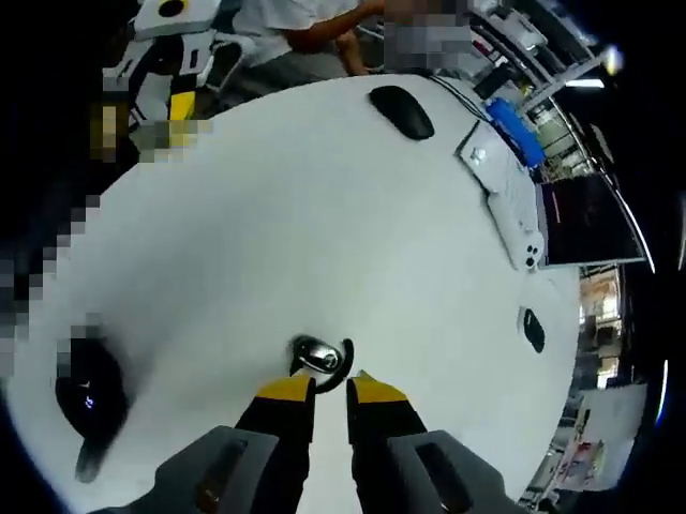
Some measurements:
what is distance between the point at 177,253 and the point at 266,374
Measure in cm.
about 10.0 centimeters
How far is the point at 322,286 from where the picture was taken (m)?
about 0.158 meters
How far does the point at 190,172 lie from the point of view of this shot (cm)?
about 13.8 centimeters
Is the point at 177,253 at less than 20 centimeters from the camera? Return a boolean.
true
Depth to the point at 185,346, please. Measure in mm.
about 116 millimeters
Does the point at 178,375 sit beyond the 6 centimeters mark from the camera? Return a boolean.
true
